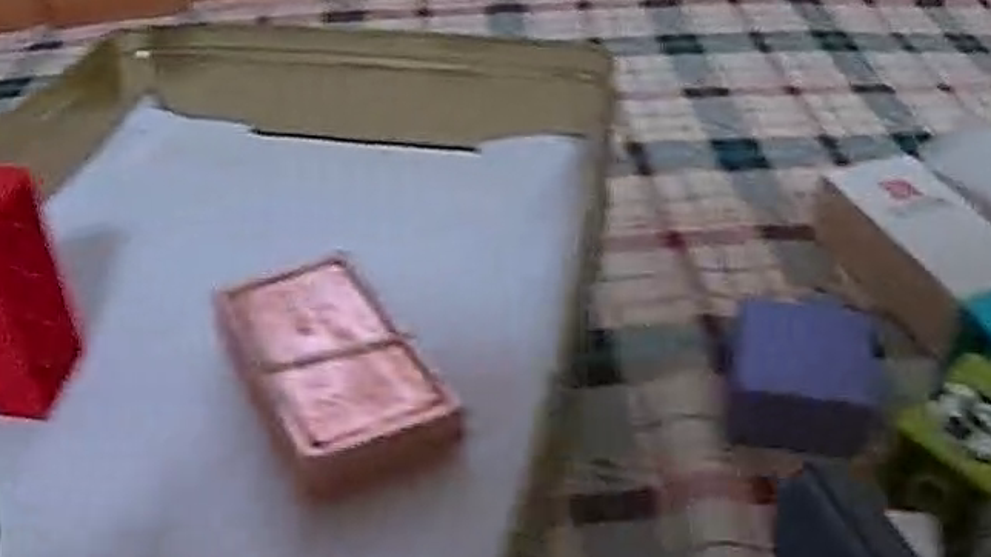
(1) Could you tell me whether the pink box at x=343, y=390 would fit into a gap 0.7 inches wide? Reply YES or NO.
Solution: NO
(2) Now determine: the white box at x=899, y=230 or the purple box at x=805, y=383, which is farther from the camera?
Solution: That's the white box.
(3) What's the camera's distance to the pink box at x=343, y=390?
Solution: Depth: 0.223 metres.
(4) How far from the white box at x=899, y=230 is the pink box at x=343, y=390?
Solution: Somewhere around 0.172 metres.
